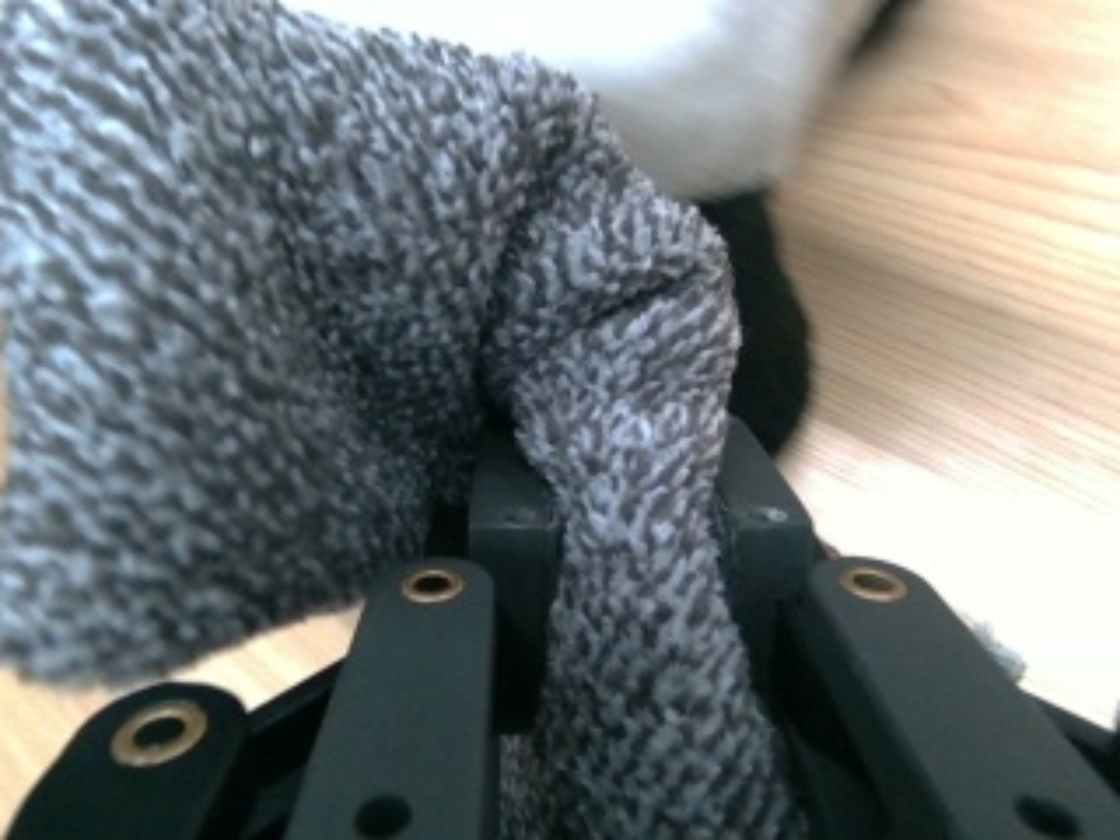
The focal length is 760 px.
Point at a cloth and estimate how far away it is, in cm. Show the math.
Position in the image: (274, 351)
Endpoints: (12, 420), (726, 420)
Apparent size = 726 - 12 = 714 px
Physical size ≈ 6.8 cm
Distance from the camera = focal length × physical size / apparent size = 760 × 6.8 / 714 = 7.2 cm
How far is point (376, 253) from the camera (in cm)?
7.6
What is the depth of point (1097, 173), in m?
0.16
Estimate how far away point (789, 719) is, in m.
0.07
